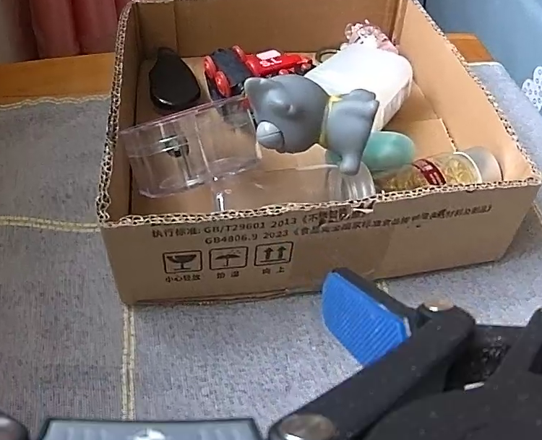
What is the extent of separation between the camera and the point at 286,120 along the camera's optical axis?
27.8 centimetres

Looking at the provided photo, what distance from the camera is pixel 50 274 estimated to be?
309mm

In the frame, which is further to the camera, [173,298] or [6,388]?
[173,298]

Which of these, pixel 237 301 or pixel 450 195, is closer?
pixel 450 195

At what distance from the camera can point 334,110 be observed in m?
0.283

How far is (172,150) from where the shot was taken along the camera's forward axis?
28.1 centimetres

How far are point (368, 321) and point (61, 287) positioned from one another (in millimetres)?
237

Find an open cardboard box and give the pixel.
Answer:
(307, 253)

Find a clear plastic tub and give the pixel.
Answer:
(191, 152)

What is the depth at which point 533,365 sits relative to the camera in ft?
0.282

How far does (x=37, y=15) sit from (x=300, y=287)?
0.601m

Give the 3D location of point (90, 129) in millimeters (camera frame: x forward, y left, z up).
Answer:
(394, 138, 69)

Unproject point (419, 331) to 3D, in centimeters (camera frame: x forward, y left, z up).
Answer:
(9.5, -2.8, -2.1)

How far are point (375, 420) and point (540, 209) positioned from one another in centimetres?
36.5

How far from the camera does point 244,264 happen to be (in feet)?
0.941

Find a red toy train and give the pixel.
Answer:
(246, 65)

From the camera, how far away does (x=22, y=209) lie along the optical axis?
0.336 meters

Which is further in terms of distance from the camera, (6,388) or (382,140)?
(382,140)

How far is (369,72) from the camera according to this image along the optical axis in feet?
1.234

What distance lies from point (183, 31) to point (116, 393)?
0.302m
